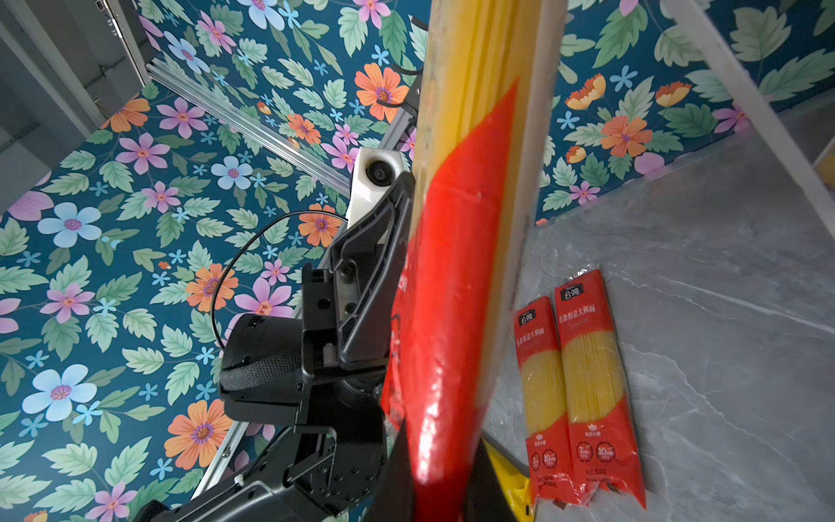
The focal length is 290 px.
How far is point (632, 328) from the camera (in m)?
0.41
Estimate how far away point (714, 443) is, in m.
0.29
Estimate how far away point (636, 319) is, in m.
0.42
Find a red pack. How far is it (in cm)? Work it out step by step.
Pixel: (604, 444)
Edges: (567, 398), (626, 387)
Size in the image = sqrt((626 - 567)^2 + (398 - 387)^2) = 60 px
Actual size: about 7.8 cm
Depth = focal length * actual size / size in the image = 290 * 7.8 / 60 = 37.7 cm
